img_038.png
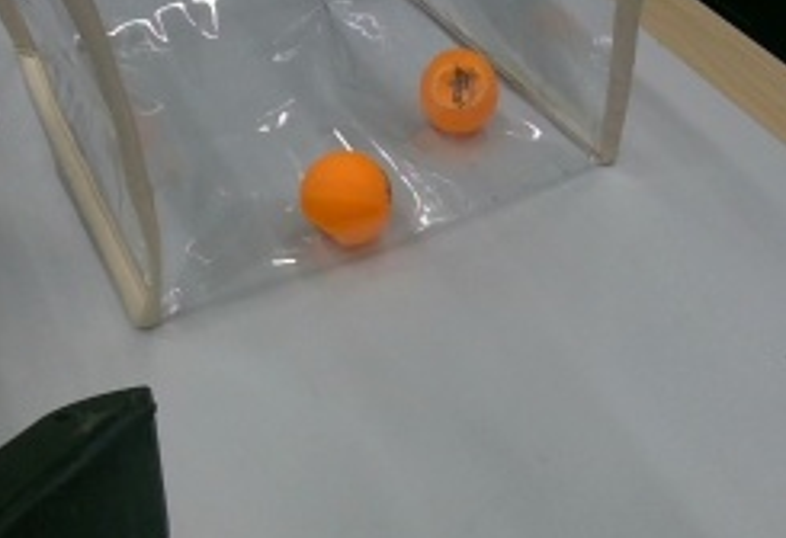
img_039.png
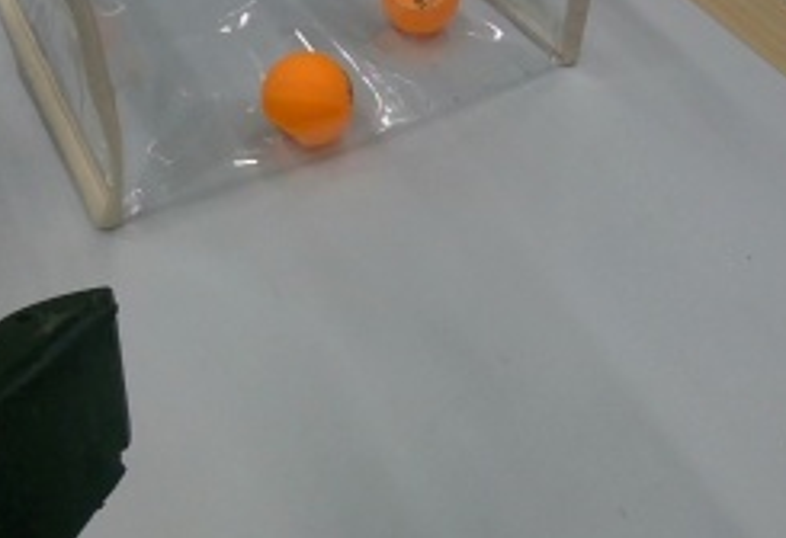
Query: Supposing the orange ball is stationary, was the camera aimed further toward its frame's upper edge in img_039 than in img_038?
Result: No
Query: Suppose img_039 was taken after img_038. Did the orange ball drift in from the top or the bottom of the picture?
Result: The bottom
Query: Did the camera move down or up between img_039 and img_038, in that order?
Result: Up
